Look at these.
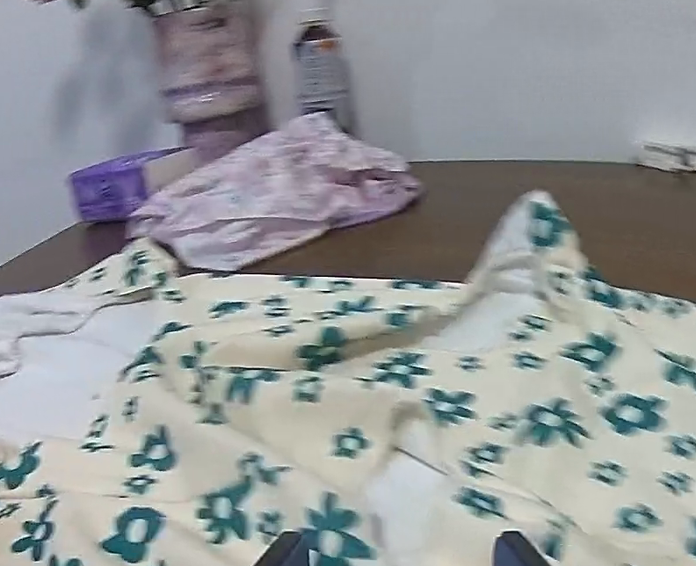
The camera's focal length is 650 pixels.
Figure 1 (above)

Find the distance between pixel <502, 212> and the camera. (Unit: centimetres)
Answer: 58.9 centimetres.
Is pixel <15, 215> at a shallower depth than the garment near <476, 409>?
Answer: No.
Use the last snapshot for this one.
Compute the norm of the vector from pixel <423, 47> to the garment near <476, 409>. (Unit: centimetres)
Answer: 62.3 centimetres.
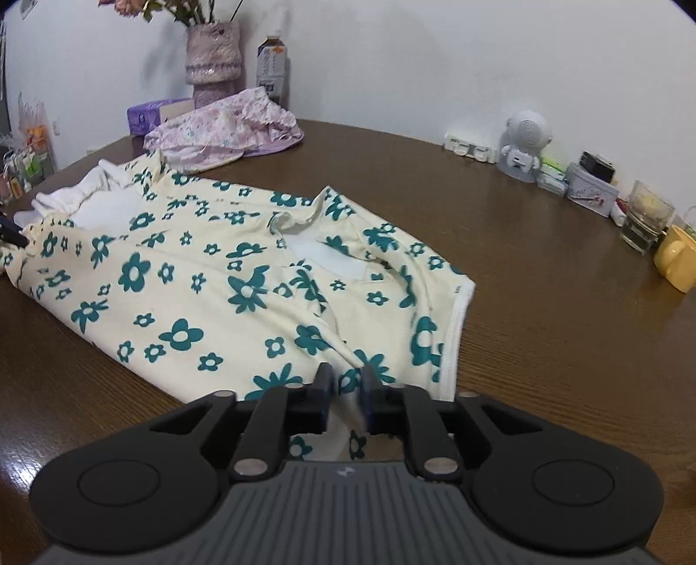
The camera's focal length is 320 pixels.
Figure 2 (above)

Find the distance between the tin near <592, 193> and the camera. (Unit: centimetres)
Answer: 45.2 centimetres.
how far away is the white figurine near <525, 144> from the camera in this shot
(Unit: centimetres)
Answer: 47.4 centimetres.
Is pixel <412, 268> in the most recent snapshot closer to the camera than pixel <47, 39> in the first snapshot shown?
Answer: Yes.
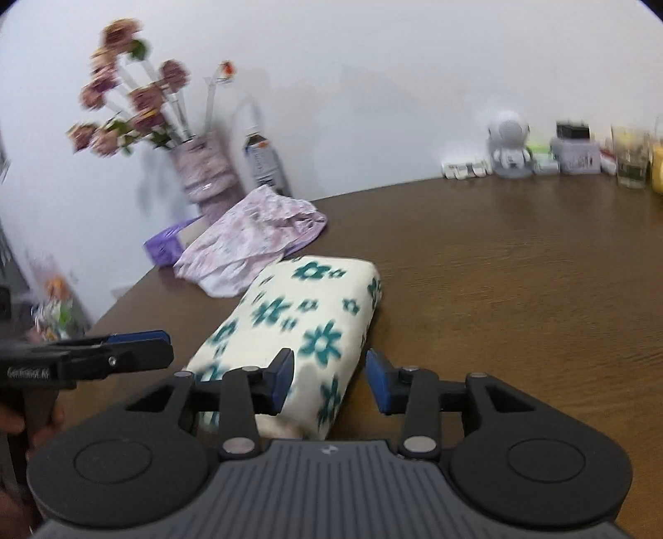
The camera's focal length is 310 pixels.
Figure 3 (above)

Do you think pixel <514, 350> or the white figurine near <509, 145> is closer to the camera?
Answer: Pixel <514, 350>.
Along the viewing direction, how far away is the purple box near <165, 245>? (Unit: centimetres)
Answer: 60.0 centimetres.
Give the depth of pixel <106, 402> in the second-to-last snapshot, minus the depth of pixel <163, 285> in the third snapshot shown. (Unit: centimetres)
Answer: -40.5 centimetres.
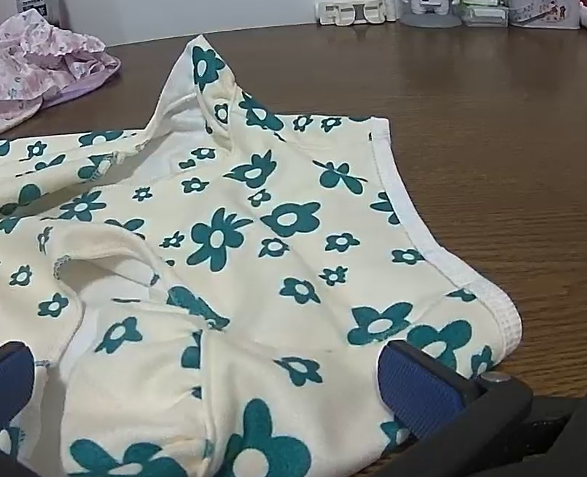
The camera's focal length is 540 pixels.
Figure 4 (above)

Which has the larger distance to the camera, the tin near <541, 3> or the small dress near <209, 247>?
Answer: The tin.
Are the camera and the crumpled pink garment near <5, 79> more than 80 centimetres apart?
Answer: No.
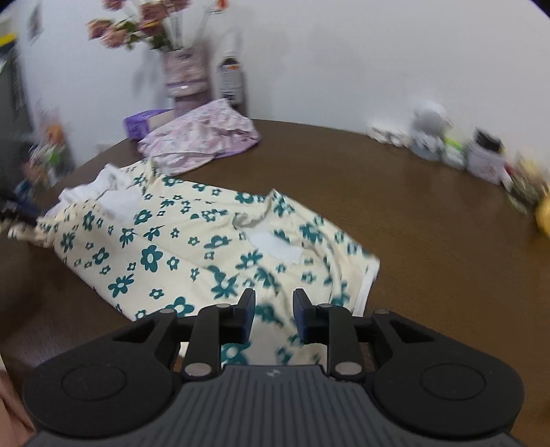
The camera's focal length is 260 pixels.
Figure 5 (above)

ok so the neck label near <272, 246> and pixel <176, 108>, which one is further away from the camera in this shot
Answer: Pixel <176, 108>.
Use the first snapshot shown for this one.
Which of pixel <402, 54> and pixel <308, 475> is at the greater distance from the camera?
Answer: Pixel <402, 54>.
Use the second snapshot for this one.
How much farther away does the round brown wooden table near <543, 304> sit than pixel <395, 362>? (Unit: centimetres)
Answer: 6.8 centimetres.
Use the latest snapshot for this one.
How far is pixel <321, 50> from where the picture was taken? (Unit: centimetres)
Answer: 51.4 centimetres.
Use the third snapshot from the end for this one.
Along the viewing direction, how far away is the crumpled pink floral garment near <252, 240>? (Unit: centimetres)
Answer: 45.4 centimetres.
